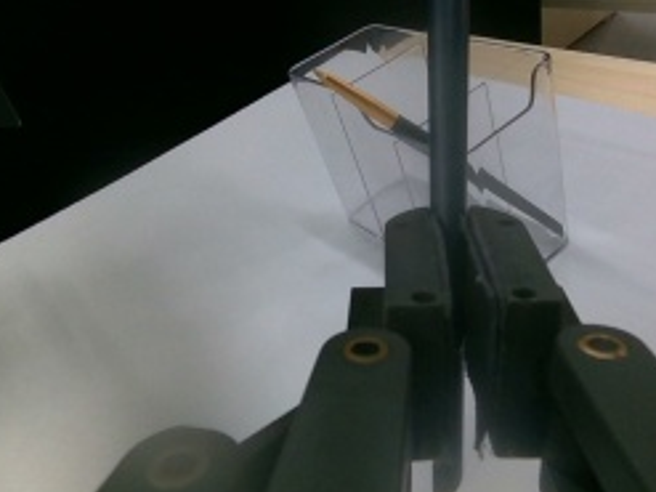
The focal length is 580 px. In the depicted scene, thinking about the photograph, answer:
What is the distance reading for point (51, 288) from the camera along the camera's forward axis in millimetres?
416

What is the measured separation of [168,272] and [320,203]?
0.344 feet

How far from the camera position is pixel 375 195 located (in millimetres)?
296

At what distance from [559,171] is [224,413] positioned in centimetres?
18.8

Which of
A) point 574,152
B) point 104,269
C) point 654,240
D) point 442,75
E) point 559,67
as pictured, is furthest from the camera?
point 559,67

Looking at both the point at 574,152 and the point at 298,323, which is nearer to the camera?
the point at 298,323

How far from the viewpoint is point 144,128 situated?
3.070 ft

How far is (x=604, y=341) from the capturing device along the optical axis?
0.068 m

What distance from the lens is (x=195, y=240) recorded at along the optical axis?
15.74 inches

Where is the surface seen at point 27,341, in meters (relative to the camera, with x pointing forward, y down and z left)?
(0.375, 0.057, 0.180)

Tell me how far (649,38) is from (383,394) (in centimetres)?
166.6

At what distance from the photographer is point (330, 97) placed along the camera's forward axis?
0.895 feet

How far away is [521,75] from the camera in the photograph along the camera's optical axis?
0.236 metres

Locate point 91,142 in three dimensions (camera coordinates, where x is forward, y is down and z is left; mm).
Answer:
(912, -158, 353)

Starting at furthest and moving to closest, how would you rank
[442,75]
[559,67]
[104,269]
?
1. [559,67]
2. [104,269]
3. [442,75]

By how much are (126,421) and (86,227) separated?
0.220 m

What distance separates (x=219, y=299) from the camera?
34.1 cm

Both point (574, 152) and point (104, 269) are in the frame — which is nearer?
point (574, 152)

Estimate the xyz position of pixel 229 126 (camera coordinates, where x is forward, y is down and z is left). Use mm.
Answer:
(533, -109, 87)

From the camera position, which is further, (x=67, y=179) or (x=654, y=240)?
(x=67, y=179)

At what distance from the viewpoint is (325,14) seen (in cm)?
100.7

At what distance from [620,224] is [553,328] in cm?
23.2

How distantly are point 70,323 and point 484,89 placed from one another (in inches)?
11.11
